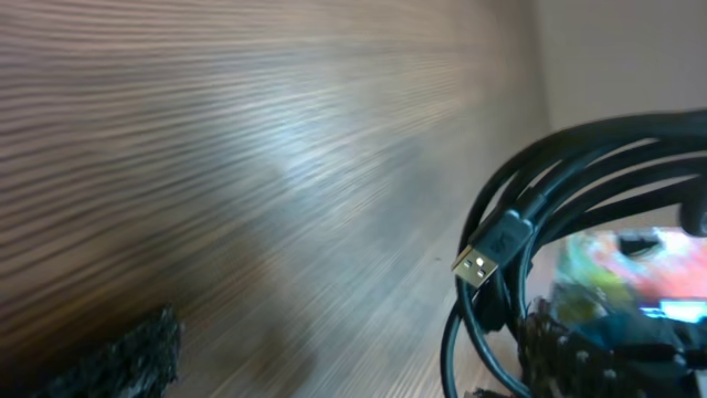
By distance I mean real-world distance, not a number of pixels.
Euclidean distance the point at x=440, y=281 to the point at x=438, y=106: 13.5cm
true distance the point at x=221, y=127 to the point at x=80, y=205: 4.9cm
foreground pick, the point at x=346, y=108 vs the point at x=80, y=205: the point at x=80, y=205
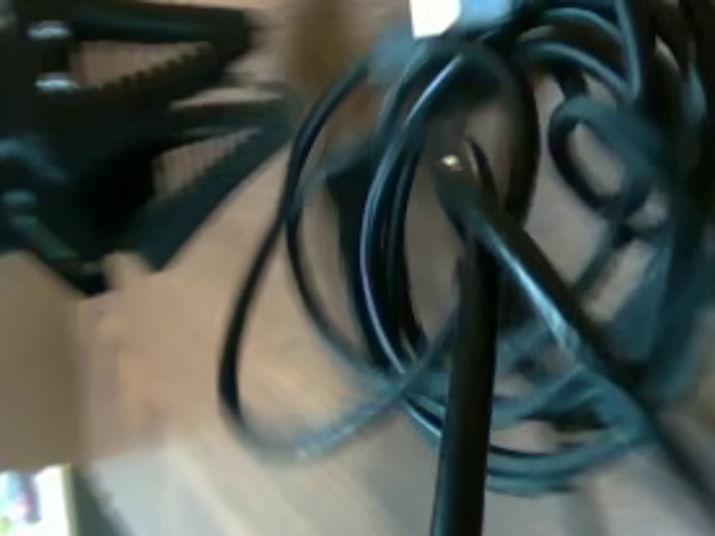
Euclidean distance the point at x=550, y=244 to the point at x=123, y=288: 50.2cm
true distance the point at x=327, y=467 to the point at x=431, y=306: 12.0cm
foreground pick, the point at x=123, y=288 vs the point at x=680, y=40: the point at x=680, y=40
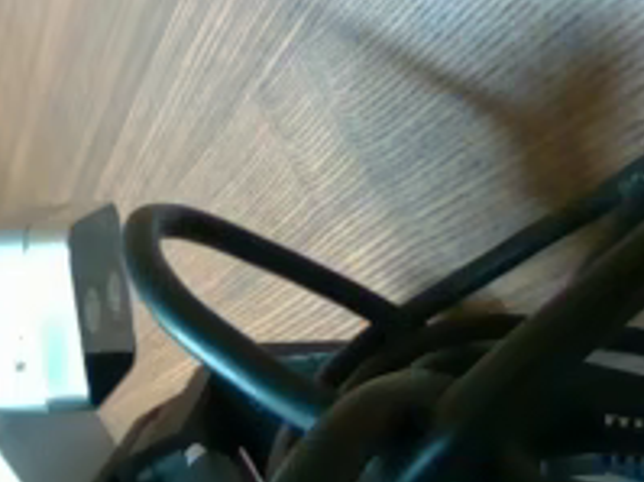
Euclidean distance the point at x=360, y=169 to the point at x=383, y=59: 4.0cm
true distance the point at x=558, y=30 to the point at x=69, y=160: 34.0cm
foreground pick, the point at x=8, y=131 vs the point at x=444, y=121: the point at x=444, y=121
